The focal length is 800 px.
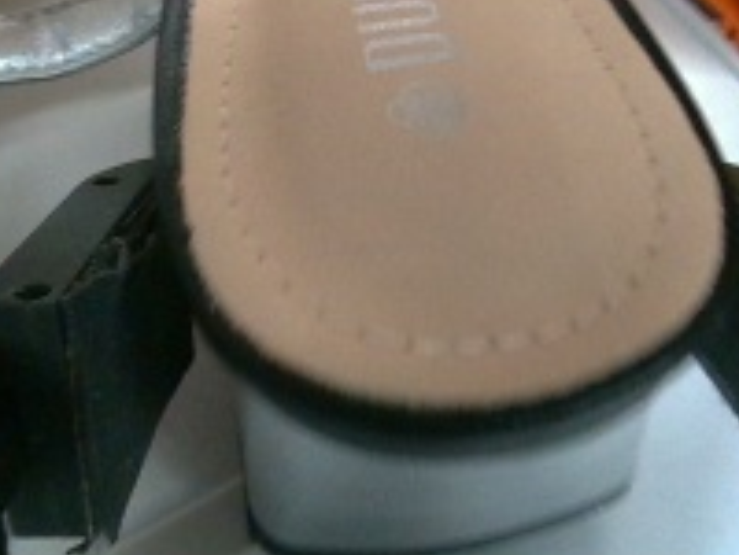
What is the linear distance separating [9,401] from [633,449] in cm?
9.1

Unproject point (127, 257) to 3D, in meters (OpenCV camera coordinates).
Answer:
(-0.024, -0.002, 0.079)

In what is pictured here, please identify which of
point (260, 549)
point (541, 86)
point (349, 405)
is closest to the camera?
point (349, 405)

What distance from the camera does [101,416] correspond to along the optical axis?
0.252 feet

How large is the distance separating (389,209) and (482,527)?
0.059 metres

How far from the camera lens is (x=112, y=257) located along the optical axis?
0.079 meters

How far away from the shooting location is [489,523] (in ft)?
0.388

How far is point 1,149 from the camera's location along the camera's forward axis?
13.9cm

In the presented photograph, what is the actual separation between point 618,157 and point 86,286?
1.98 inches

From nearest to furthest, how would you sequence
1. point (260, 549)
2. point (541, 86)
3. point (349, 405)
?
point (349, 405) → point (541, 86) → point (260, 549)

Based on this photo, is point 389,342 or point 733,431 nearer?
point 389,342

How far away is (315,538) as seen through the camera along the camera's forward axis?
0.112m

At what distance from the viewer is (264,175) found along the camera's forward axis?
0.079 metres

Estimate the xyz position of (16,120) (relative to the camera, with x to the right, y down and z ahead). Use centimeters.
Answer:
(-6.3, -2.8, 14.2)

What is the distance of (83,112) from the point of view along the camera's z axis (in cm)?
14.4

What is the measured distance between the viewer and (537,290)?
0.074m

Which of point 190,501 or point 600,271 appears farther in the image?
point 190,501

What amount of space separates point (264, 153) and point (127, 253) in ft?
0.055

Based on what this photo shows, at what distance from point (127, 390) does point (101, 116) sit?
0.078 m

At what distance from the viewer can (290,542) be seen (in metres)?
0.112

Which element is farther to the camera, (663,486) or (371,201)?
(663,486)

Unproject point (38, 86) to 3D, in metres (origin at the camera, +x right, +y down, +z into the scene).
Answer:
(-0.061, -0.035, 0.146)

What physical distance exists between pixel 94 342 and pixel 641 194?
0.051 m
